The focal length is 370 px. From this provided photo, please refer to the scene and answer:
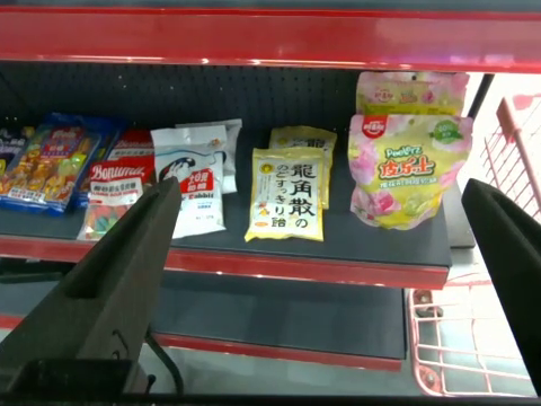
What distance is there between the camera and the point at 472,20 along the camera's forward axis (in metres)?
0.250

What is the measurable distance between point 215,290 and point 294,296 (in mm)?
215

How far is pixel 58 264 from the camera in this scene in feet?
3.553

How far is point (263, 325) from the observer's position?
0.955 meters

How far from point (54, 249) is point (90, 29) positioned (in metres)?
0.510

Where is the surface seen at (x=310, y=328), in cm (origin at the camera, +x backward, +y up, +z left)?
(-93.6, -31.9, -10.2)

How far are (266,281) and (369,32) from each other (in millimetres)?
828

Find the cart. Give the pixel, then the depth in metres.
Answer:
[507,134], 0.470 metres

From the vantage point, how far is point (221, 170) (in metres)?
0.679

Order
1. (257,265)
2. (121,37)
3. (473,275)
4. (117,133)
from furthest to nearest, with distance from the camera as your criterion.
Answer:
1. (473,275)
2. (117,133)
3. (257,265)
4. (121,37)

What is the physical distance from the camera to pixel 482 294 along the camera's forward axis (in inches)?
38.16

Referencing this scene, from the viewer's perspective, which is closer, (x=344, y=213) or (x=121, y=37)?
(x=121, y=37)

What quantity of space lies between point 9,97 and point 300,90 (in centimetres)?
62.8

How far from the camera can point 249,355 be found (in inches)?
39.22

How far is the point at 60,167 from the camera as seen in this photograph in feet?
2.414

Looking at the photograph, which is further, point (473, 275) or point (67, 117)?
point (473, 275)

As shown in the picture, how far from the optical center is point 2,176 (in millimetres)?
738

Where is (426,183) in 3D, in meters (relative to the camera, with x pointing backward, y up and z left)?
(-0.543, 0.029, -0.234)
